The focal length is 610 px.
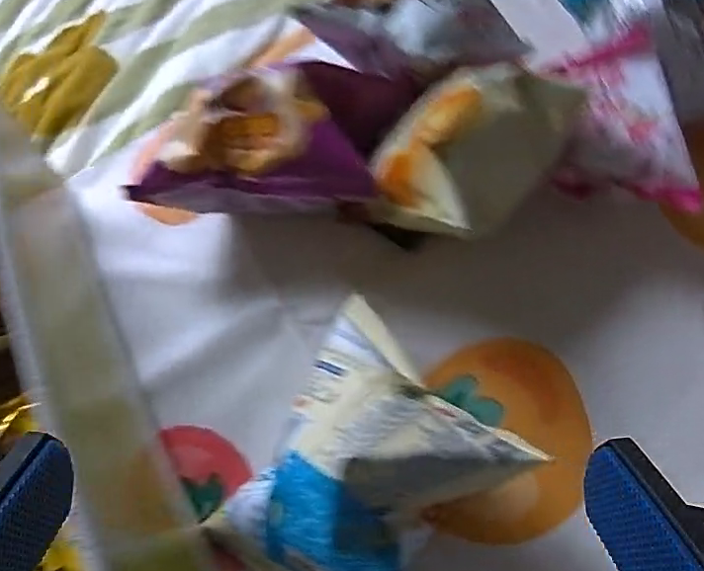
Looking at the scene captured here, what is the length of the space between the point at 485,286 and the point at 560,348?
46 millimetres

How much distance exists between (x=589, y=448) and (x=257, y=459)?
5.60 inches

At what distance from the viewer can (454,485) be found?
192 mm

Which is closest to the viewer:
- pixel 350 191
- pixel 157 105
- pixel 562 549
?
pixel 562 549

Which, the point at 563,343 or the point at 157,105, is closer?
the point at 563,343

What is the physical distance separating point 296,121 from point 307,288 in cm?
8.1

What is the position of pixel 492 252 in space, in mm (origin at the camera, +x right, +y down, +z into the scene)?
(69, -16, 291)

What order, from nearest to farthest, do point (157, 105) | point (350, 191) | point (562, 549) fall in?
1. point (562, 549)
2. point (350, 191)
3. point (157, 105)

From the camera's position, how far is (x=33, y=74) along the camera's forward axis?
73.0 cm

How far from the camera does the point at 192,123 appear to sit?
290mm

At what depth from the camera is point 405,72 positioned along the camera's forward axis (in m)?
0.293

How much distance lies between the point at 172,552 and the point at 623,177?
0.255 m

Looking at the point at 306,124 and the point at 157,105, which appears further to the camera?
the point at 157,105

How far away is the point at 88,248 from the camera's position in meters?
0.323

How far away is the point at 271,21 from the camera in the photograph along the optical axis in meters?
0.696

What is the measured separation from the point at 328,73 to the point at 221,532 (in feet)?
0.717

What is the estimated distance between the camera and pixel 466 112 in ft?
0.826

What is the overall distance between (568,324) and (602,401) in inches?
1.58

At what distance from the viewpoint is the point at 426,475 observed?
7.61 inches

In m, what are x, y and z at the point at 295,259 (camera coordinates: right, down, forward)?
(-0.029, -0.013, 0.305)

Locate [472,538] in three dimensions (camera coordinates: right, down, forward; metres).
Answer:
(0.049, 0.102, 0.225)

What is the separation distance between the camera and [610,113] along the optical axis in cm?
27.4
